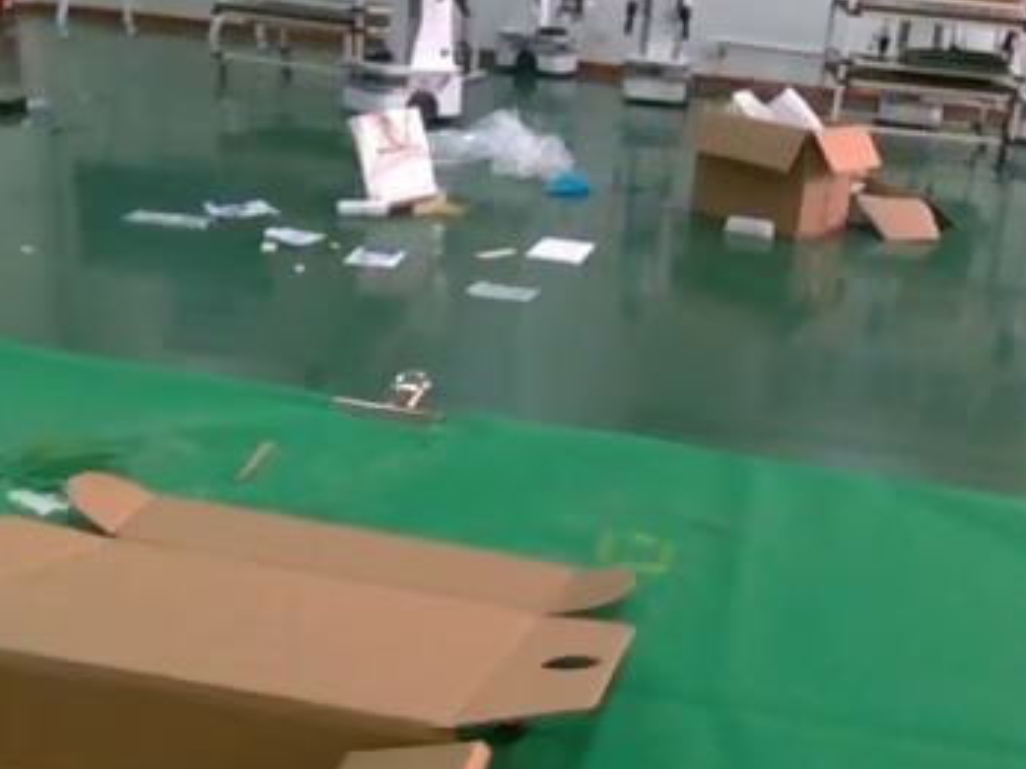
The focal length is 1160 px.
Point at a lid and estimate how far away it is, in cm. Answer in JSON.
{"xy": [140, 516], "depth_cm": 61.9}
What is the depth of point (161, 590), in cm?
51.8
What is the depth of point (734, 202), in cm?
419.5
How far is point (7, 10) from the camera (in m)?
6.16
